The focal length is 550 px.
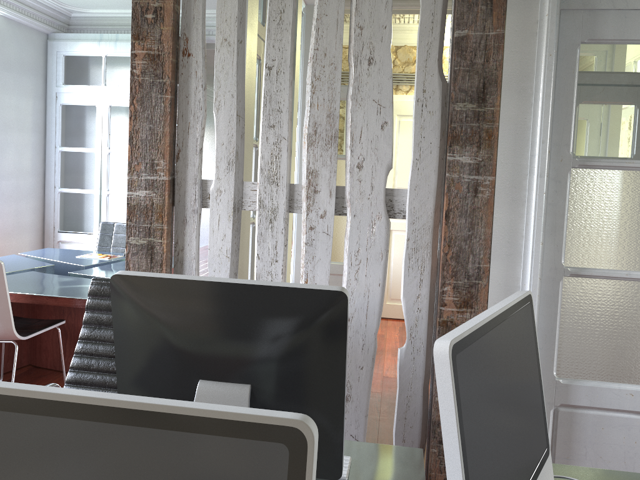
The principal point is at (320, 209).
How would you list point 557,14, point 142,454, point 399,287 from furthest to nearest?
point 399,287
point 557,14
point 142,454

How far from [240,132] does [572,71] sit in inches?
50.7

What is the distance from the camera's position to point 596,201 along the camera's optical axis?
2075 millimetres

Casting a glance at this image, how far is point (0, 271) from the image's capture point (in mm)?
2887

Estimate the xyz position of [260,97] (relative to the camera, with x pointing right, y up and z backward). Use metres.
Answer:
(-0.33, 0.63, -3.10)

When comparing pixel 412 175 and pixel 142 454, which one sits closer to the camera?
pixel 142 454

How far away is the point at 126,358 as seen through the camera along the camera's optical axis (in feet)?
3.75

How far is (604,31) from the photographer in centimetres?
203

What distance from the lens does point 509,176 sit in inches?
81.0

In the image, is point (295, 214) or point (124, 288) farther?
point (295, 214)

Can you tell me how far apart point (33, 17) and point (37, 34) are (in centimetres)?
21

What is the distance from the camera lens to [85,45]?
568 centimetres

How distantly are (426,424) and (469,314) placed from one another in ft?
1.61

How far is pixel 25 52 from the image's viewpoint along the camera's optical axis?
5.44 m

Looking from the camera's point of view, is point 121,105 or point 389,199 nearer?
point 389,199

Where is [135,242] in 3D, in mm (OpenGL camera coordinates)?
(-762, -139, -2284)

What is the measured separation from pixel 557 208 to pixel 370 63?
901 millimetres

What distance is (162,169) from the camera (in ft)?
7.39

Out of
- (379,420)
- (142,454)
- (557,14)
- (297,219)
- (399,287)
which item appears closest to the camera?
(142,454)

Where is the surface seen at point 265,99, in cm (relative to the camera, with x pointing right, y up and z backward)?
(-22, 44, -222)

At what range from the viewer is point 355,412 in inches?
87.9

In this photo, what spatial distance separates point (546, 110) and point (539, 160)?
0.59ft

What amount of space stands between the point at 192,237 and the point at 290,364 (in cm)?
132
